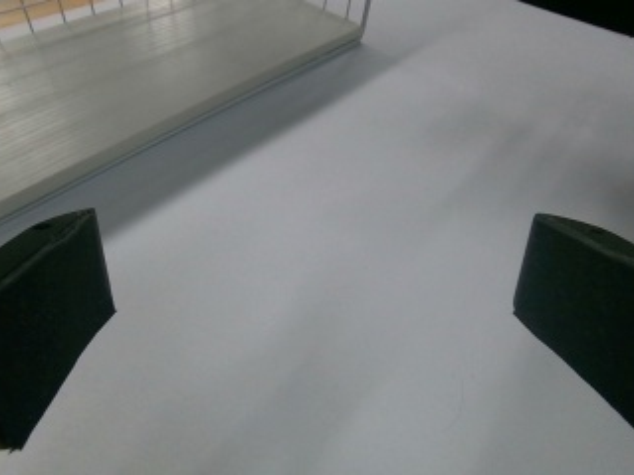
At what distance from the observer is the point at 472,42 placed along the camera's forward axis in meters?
0.413

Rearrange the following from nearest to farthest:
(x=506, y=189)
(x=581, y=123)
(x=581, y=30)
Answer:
(x=506, y=189), (x=581, y=123), (x=581, y=30)

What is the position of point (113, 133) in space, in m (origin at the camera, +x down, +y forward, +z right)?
(-0.060, 0.240, -0.118)

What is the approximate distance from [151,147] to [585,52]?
410 millimetres

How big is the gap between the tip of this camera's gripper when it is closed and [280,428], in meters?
0.091

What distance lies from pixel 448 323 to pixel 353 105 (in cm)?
18.0

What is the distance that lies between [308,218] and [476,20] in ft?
1.113

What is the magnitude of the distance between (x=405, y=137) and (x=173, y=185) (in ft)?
0.522

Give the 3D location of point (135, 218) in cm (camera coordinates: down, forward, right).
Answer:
(-1.0, 22.1, -9.6)

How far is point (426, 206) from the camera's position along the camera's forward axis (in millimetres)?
258

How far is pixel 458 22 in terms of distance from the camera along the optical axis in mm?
438

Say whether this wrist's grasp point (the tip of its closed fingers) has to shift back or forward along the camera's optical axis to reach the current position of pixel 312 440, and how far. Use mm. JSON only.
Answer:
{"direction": "forward", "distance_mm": 52}

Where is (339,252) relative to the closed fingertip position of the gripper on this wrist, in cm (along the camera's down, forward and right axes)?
(0.6, 11.4, 1.0)

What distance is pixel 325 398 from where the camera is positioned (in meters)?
0.175

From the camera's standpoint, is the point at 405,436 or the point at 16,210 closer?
the point at 405,436

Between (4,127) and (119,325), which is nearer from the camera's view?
(119,325)

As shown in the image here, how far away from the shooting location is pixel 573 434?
0.182 meters

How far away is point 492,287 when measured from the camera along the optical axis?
0.226 meters

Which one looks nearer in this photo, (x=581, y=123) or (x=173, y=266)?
(x=173, y=266)

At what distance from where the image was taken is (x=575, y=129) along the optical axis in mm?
335

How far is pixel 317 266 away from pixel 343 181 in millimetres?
68

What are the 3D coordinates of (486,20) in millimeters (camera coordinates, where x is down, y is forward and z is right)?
(-221, 450, 171)

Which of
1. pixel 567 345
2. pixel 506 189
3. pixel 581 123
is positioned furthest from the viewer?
pixel 581 123

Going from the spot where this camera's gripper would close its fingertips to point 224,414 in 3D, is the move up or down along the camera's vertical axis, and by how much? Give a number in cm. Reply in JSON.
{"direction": "down", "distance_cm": 6.7}

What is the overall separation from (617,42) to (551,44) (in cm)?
7.2

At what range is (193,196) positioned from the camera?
238 mm

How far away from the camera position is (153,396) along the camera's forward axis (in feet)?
0.541
